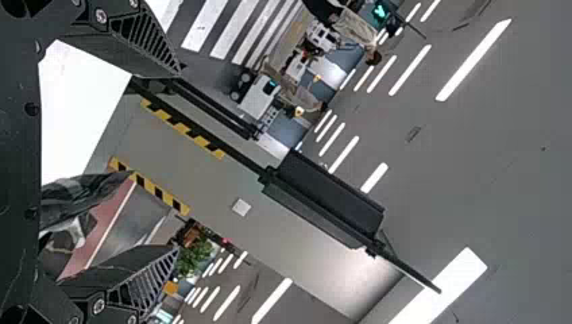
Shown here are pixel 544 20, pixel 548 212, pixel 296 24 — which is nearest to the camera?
pixel 548 212

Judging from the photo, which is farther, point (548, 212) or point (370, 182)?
point (370, 182)

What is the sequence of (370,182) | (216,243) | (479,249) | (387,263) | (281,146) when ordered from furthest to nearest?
(281,146) → (216,243) → (370,182) → (387,263) → (479,249)

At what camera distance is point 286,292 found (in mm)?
4045

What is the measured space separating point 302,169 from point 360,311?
163.9 cm

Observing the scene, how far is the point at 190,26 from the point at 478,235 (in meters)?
2.62

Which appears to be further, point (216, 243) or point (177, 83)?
point (216, 243)

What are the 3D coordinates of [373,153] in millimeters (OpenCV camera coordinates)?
(1414, -117, 4787)

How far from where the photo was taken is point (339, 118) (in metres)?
7.83

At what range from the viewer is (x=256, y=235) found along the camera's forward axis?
243.8 cm

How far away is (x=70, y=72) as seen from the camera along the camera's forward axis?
387 millimetres

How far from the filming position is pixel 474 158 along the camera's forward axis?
261.4 cm

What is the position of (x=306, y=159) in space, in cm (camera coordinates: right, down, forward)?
(11.9, -0.2, 172.3)

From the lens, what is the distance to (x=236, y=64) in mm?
3952

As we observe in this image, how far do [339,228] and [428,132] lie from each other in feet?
8.36

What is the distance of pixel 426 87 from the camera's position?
4.50 m

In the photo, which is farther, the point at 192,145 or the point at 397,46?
the point at 397,46

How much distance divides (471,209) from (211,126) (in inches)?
87.33

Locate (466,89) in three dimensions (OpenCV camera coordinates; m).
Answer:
(2.138, -0.842, 3.455)

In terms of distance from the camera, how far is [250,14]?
318.9cm

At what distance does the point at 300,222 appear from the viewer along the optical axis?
7.849 ft

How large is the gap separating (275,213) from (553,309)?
1729mm

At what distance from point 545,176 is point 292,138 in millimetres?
7781
